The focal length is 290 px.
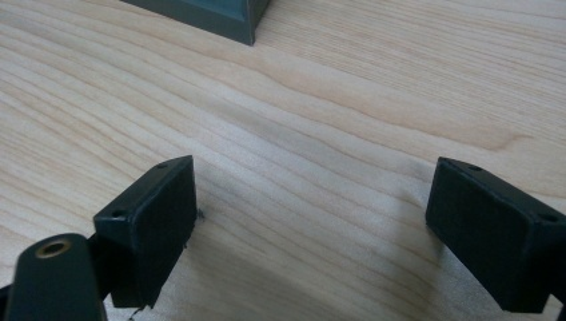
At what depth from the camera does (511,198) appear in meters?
0.06

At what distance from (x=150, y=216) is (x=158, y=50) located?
4.09 inches

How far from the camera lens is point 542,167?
11.1 cm

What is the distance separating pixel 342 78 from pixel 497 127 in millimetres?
67

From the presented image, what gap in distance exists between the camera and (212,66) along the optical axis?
13.5cm

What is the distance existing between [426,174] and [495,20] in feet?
0.34

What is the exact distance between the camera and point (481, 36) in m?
0.14

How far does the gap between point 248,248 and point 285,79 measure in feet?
0.25

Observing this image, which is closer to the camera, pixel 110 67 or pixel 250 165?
pixel 250 165

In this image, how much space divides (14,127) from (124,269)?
0.10 m

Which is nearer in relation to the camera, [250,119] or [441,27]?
[250,119]

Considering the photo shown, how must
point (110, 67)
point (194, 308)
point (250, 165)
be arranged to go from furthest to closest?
point (110, 67) > point (250, 165) > point (194, 308)

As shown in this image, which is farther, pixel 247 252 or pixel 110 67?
pixel 110 67

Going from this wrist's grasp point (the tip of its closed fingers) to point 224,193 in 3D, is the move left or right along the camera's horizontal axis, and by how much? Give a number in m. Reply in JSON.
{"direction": "left", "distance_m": 0.030}

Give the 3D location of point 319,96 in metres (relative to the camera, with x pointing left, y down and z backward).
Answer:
(-0.016, -0.028, -0.127)

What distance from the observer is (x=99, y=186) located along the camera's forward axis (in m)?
0.11

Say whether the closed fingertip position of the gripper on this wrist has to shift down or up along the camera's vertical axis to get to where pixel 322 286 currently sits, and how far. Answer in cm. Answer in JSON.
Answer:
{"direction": "down", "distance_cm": 3.3}

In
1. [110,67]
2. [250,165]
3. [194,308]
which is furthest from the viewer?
[110,67]

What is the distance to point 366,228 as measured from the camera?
100 mm

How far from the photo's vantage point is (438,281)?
92mm

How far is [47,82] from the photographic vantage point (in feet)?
0.43

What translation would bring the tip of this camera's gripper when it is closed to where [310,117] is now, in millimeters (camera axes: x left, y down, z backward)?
(-3, -25, -9)

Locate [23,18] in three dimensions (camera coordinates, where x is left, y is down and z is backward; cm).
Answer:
(13.6, -7.5, -15.2)

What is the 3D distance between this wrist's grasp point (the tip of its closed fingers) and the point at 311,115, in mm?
27

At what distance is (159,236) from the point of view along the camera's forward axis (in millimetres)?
70

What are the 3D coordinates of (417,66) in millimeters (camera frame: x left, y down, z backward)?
(-63, -44, -135)
